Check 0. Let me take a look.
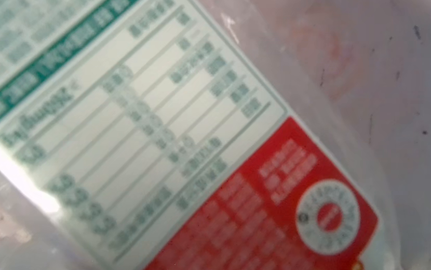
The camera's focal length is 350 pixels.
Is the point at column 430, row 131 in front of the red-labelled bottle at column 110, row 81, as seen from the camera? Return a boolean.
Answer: False
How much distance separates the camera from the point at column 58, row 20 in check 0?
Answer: 0.064 m
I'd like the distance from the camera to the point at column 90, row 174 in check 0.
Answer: 0.067 m
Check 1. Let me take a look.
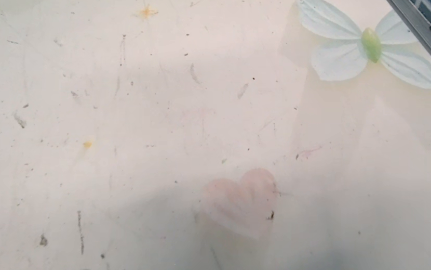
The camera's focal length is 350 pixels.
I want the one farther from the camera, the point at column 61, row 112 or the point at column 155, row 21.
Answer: The point at column 155, row 21
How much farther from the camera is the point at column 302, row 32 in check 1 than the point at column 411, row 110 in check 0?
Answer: 0.123 m
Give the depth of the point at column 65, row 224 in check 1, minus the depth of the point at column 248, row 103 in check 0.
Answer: 0.112 m
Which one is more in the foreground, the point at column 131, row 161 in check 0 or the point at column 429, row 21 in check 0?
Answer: The point at column 131, row 161 in check 0
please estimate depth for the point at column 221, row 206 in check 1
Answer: 0.178 m
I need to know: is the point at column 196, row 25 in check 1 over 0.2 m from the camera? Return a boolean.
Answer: True
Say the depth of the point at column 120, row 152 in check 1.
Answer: 0.196 m
